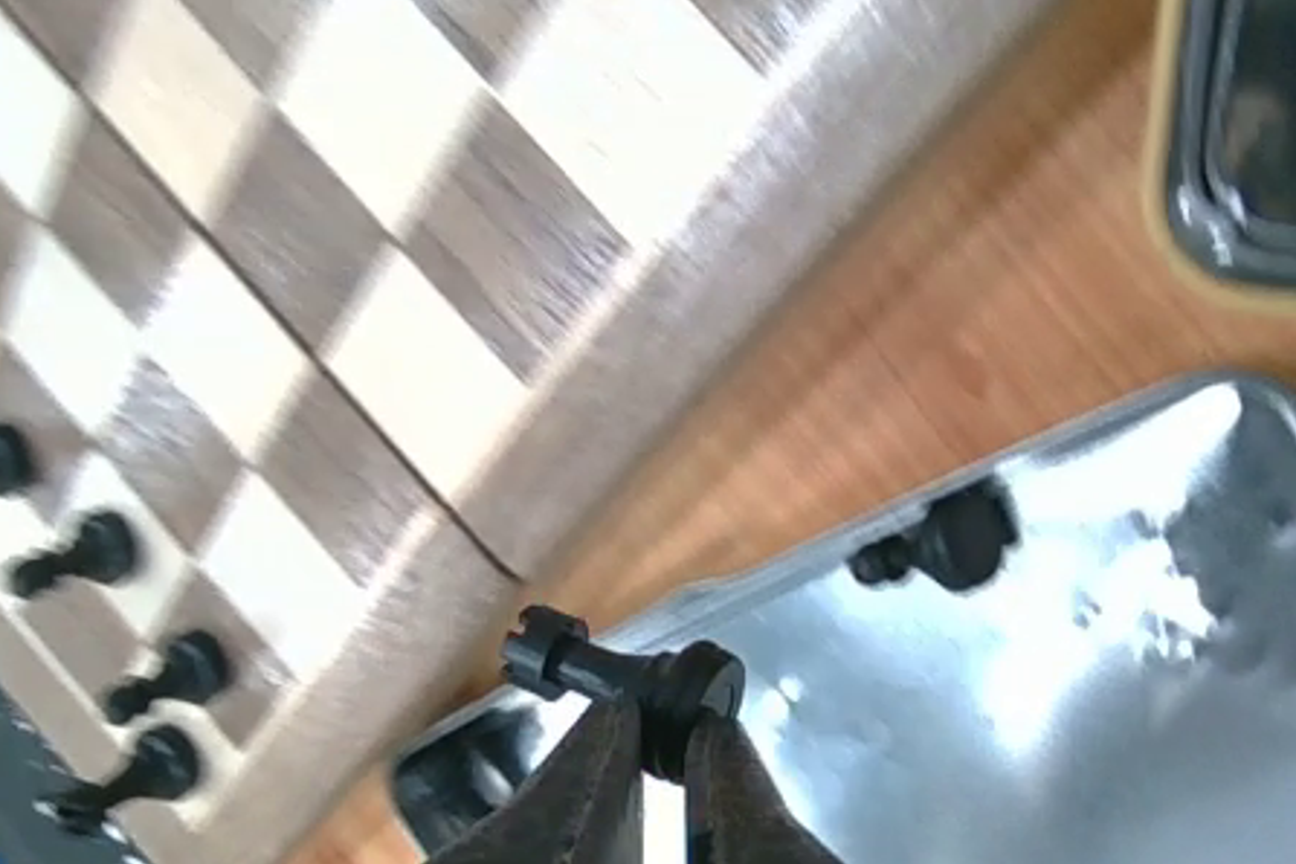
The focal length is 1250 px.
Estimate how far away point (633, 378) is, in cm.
18.3
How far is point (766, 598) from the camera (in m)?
0.21
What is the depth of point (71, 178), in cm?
22.1
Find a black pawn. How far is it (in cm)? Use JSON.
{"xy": [192, 676], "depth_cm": 24.6}
